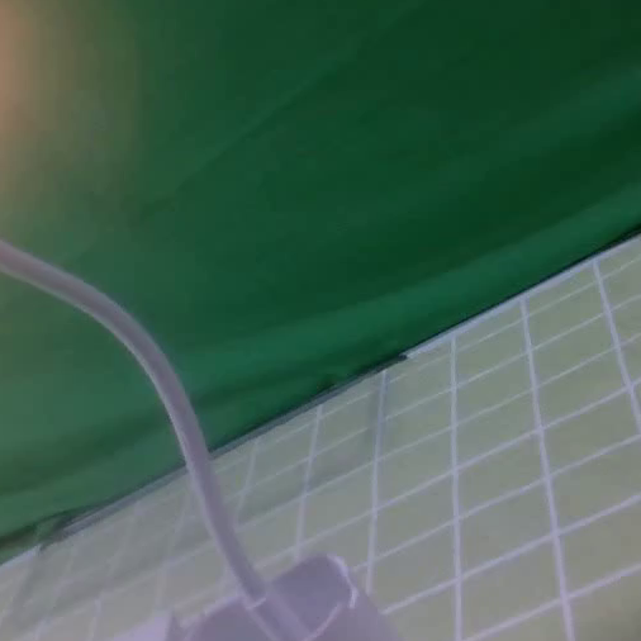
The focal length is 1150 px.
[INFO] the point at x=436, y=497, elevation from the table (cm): 0
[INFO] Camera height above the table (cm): 29
